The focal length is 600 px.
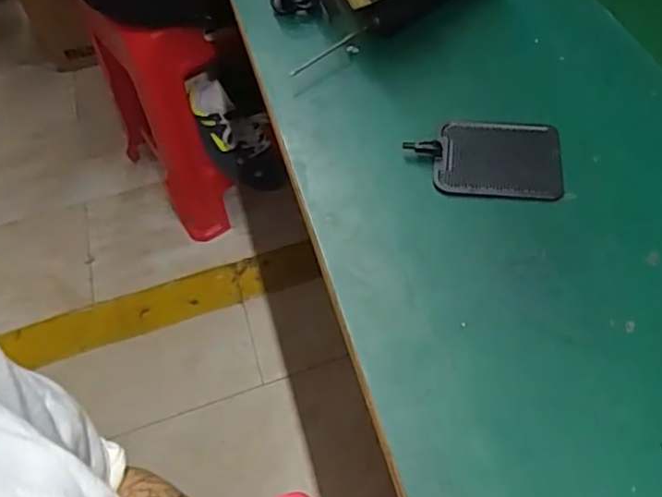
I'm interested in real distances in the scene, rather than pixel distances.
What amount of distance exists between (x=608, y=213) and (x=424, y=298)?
15.9 cm

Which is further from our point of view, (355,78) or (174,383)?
(174,383)

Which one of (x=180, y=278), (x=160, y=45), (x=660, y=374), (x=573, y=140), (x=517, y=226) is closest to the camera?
(x=660, y=374)

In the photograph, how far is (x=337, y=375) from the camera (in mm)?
1164

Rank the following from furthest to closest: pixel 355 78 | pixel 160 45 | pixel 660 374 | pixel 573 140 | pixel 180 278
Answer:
1. pixel 180 278
2. pixel 160 45
3. pixel 355 78
4. pixel 573 140
5. pixel 660 374

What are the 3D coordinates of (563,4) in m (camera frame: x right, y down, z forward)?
(0.239, -0.251, 0.584)

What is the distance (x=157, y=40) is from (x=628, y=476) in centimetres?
106.2

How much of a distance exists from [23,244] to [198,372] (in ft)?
1.936

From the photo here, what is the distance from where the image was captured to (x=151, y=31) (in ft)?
3.615

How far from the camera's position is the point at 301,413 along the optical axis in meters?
1.147

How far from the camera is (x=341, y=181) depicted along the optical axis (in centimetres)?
47.0

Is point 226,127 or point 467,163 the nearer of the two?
point 467,163

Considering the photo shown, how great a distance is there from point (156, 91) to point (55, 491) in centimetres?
110.0

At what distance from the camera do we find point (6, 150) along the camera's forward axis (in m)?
1.688

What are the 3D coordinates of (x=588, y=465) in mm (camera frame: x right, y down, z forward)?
(146, 122, 327)

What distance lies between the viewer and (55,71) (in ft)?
6.370

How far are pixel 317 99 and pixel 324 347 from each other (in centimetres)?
74.7

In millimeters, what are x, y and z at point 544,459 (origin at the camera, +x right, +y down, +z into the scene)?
(121, 120, 331)

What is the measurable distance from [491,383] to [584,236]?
0.455 feet

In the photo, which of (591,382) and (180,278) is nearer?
(591,382)

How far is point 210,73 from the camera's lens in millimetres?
1208

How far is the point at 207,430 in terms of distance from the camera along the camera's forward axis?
1.150 meters

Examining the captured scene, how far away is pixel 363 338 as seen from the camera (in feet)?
1.274
